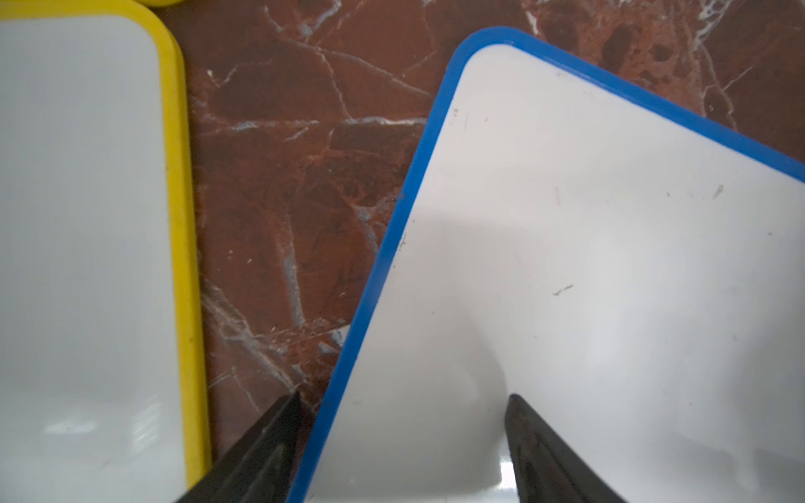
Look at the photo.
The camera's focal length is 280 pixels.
left/right shift for the blue-rimmed whiteboard seen at (x=588, y=273): Right 2.7 inches.
left/right shift for the yellow-rimmed whiteboard seen at (x=105, y=430): Left 3.8 inches.
Cam-frame gripper up/down to face the blue-rimmed whiteboard seen at (x=588, y=273): Up.
axial distance tip to the blue-rimmed whiteboard seen at (x=588, y=273): 1.0 inches.
